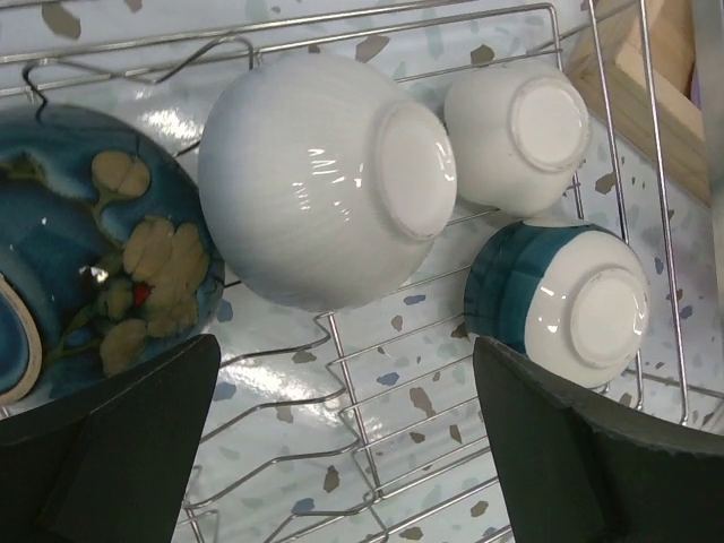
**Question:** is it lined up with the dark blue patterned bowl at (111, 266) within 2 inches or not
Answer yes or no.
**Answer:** No

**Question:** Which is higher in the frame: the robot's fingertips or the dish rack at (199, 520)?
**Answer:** The robot's fingertips

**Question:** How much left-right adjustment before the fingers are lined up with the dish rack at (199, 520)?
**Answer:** Left: 3.9 inches

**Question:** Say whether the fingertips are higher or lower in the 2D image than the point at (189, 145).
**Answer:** Lower

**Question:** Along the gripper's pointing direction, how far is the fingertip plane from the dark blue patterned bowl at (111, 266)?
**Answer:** 0.6 inches

